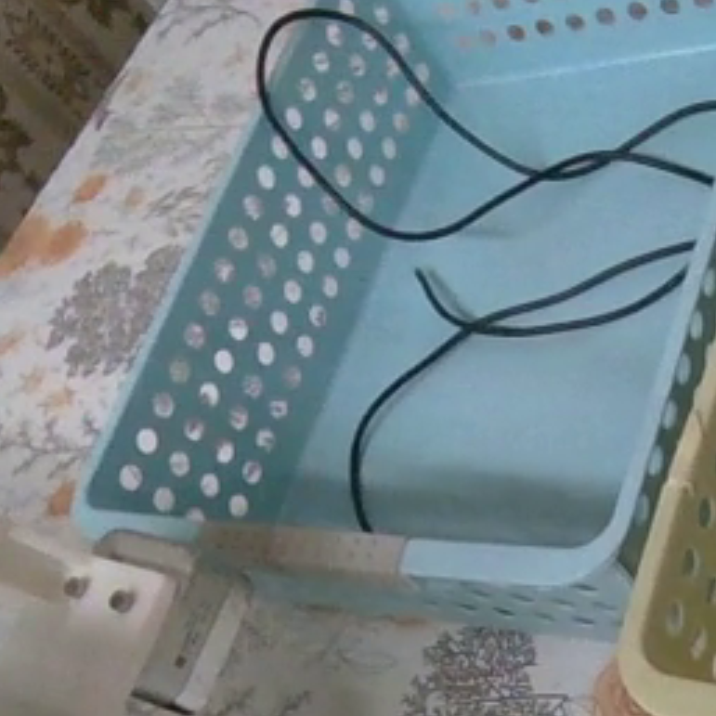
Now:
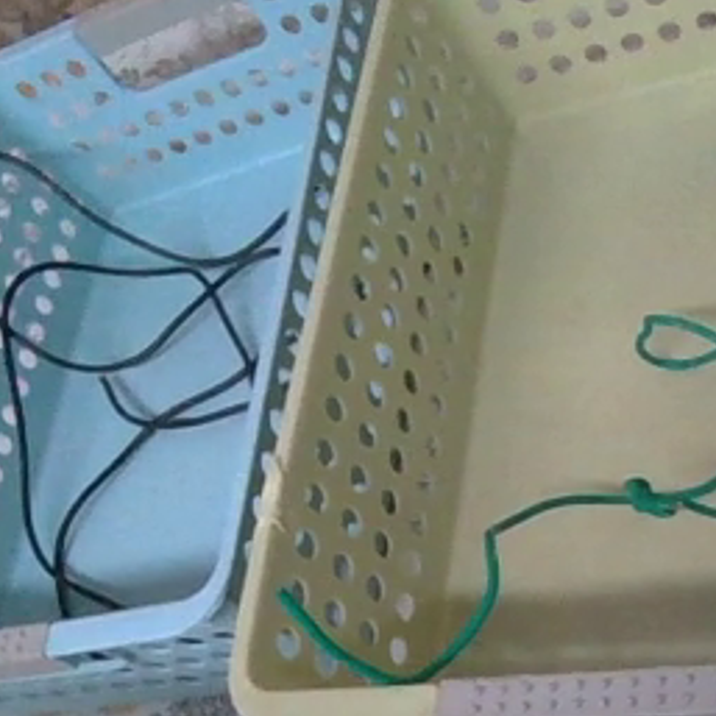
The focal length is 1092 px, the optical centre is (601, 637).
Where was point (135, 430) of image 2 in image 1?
[450, 329]
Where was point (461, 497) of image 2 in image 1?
out of view
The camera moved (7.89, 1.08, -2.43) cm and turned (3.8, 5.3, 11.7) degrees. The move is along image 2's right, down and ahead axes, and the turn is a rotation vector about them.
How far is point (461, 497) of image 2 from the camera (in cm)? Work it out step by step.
Same point in image 1: out of view, so can't triangulate
Estimated depth ≈ 37.4 cm
